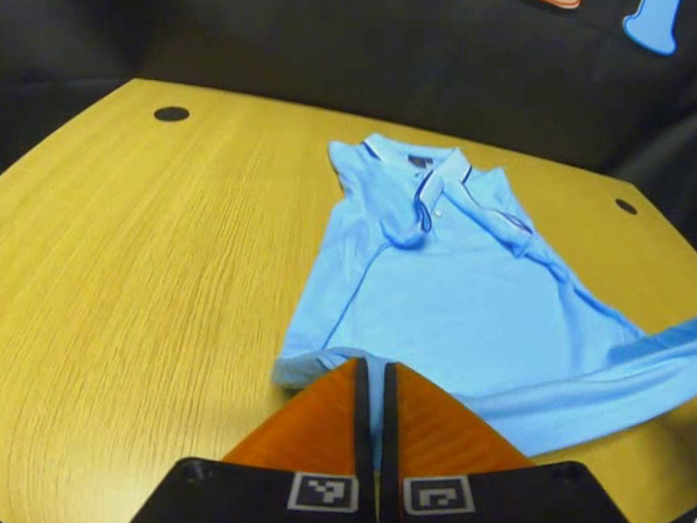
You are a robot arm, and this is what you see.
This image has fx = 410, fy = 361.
Please determine whether the light blue polo shirt @ <459, 299> is closer to the camera than the wooden table @ <84, 274>. Reply YES or NO.
NO
What's the distance from my viewpoint to the spot at pixel <436, 89>?
approximately 585mm
What's the range from the camera to the black cloth wall @ <359, 49>?
approximately 529mm
The spot at pixel <367, 483> — depth?
approximately 80mm
Which is farther away in this picture, the spot at pixel <521, 110> or the spot at pixel <174, 36>?
the spot at pixel <521, 110>
